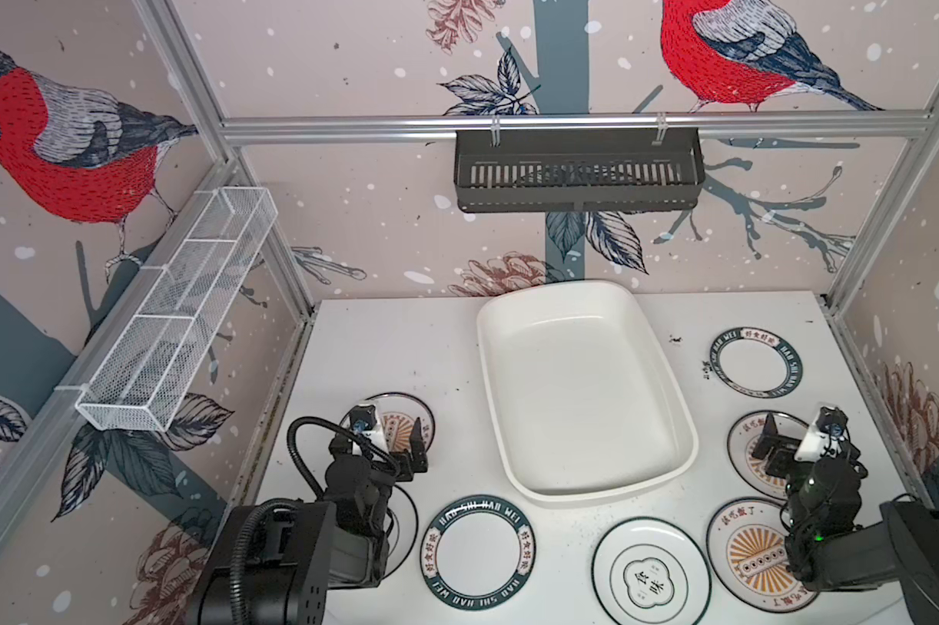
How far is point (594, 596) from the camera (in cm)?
82.7
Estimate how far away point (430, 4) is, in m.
0.831
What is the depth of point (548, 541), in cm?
89.6
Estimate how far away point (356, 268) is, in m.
1.211
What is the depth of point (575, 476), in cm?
95.3
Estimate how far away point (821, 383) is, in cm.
109.9
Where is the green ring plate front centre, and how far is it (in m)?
(478, 553), 0.882 m
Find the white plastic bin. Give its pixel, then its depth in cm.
(585, 394), 108.0 cm
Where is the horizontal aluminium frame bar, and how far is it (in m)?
(451, 129), 0.930 m
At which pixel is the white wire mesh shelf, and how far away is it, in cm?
(141, 384), 70.9 cm
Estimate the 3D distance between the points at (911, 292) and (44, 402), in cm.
128.6
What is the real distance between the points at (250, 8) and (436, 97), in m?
0.288
